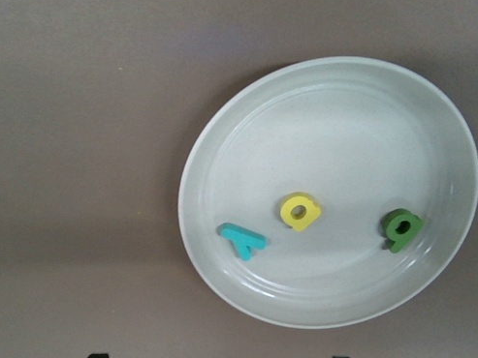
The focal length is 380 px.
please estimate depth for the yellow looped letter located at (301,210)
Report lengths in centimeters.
27.1 cm

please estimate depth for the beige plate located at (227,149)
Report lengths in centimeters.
24.3 cm

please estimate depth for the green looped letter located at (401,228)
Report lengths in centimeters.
27.8 cm

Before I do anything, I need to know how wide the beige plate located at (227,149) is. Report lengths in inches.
7.7 in

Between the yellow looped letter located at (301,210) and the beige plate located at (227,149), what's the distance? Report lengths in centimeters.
7.0 cm

